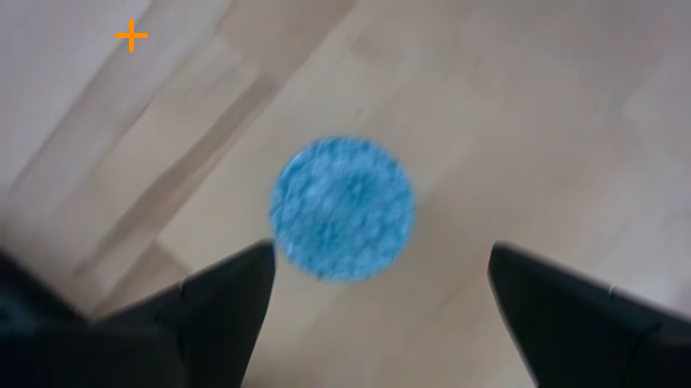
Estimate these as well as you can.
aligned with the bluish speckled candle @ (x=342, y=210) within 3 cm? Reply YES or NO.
YES

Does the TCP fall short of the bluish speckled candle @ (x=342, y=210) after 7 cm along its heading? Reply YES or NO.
NO

